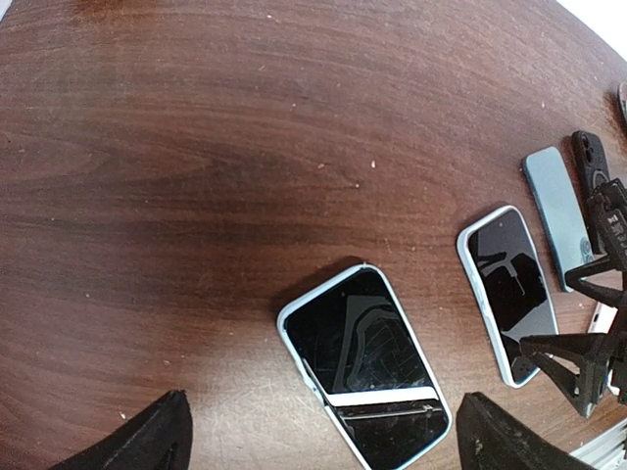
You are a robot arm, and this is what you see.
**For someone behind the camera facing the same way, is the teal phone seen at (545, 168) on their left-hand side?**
no

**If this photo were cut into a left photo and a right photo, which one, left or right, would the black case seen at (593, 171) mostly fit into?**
right

